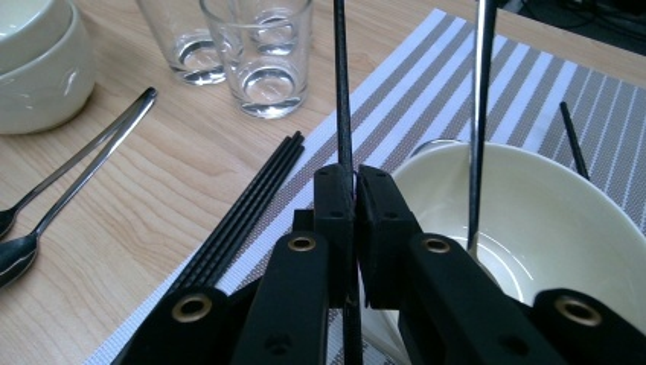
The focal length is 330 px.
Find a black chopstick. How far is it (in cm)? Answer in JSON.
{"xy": [204, 265], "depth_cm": 19.7}
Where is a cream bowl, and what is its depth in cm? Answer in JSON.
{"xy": [561, 241], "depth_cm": 16.9}
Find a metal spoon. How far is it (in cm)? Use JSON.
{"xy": [19, 250], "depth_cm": 19.8}
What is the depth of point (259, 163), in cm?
24.4
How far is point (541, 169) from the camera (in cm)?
16.4
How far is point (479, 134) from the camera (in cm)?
16.4
